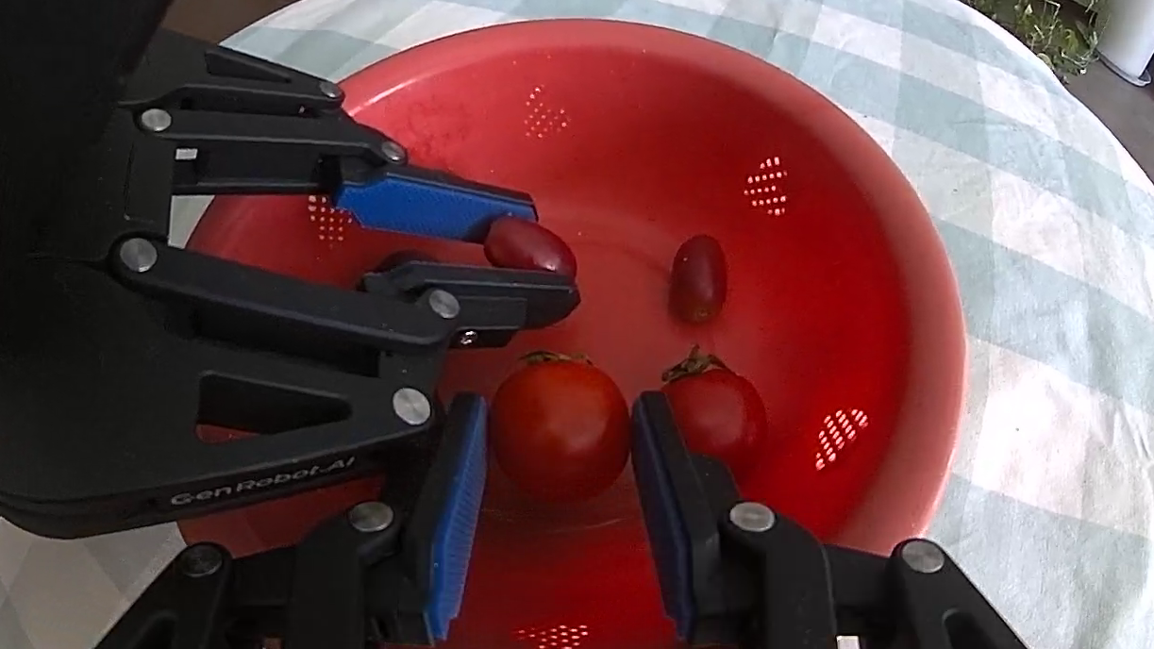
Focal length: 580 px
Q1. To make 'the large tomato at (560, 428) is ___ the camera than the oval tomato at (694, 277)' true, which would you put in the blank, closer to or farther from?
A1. Closer to

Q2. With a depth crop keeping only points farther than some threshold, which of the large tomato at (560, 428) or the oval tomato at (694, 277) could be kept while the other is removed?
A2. The oval tomato

